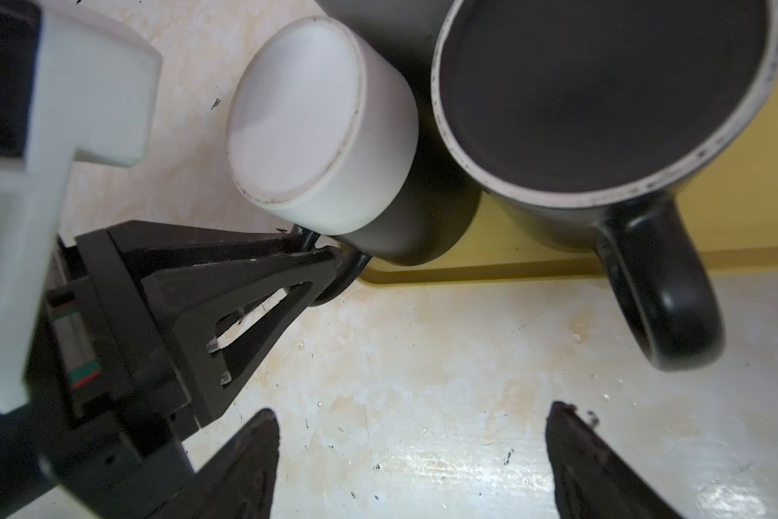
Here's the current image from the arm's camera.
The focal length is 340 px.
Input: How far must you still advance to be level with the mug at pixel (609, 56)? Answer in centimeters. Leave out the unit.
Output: 2.9
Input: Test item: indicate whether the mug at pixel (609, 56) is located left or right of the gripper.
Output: right
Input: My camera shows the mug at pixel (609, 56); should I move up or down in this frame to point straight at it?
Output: up
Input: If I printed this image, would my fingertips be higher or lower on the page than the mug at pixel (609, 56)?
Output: lower
